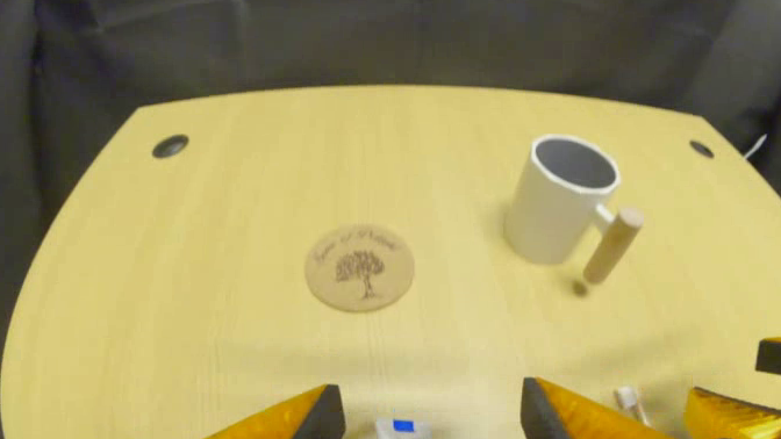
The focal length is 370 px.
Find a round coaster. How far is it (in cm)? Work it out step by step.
Pixel: (357, 267)
Opposite edges: (305, 267), (413, 267)
Size in pixels = 413 - 305 = 108 px
Physical size ≈ 9.3 cm
Depth = focal length · physical size / size in pixels = 370 · 9.3 / 108 = 31.9 cm
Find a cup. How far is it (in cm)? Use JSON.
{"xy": [568, 213], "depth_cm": 27.4}
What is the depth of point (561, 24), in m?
0.58
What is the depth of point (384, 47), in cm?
60.2
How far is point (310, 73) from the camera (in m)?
0.62
